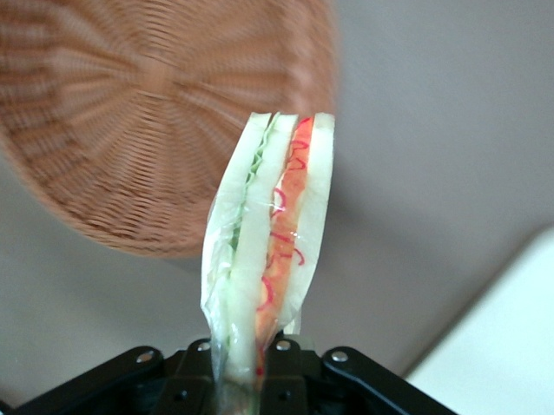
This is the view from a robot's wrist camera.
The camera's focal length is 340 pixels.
Query: If you measured straight from the sandwich at pixel [273, 233] to the tray at pixel [503, 338] with a ruler, what would you get in mm? Format: JSON
Result: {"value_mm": 293}
Query: If you measured straight from the basket at pixel [155, 113] to point [259, 306] with a ruler, what would you get in mm? Format: JSON
Result: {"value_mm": 237}
Query: If you measured straight from point [192, 249] to point [204, 145] with a ruler, what would you get in mm? Format: JSON
Result: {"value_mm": 92}
Query: If you measured straight from point [262, 303] to point [91, 244] with a ruler, what would you get in mm? Format: JSON
Result: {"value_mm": 309}
